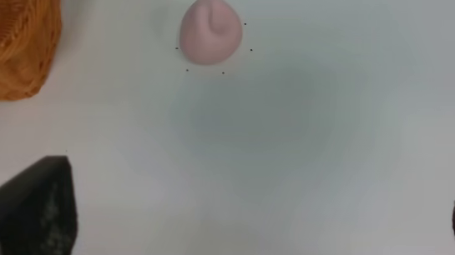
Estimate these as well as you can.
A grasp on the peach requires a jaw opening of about 2.6 inches.
